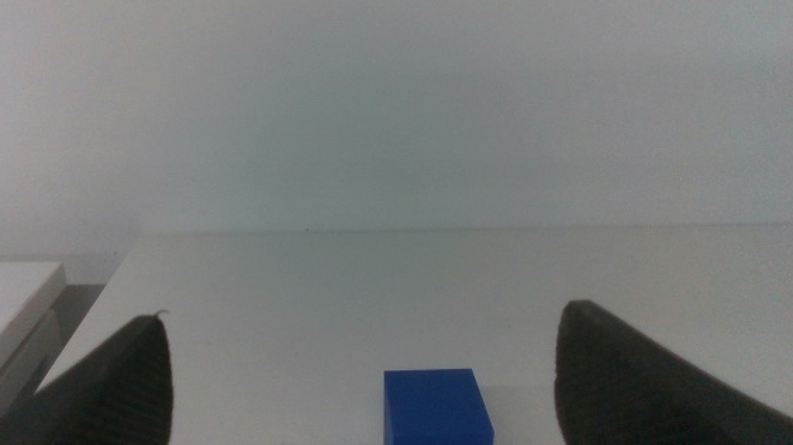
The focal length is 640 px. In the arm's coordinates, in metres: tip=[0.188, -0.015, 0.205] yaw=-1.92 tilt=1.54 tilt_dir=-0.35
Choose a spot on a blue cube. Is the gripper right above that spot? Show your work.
Blue cube: at (435, 404)
Going straight down, the gripper lands: below the picture
Error right in the picture ≈ 0.048 m
Error up in the picture ≈ 0.171 m
Picture right, in the arm's axes = (cos(yaw), sin(yaw)) = (cos(-1.92), sin(-1.92)) = (-0.342, -0.940)
Picture up, in the arm's axes = (-sin(yaw), cos(yaw)) = (0.940, -0.342)
Move = error right · picture right + error up · picture up = 0.048 · (-0.342, -0.940) + 0.171 · (0.940, -0.342) = (0.144, -0.104) m
Goal = tip + move = (0.188, -0.015) + (0.144, -0.104) = (0.332, -0.119) m
Distance to move = √(0.144² + (-0.104)²) = 0.178 m
Lined up (within 0.02 m)? 0.178 ≥ 0.02, so no
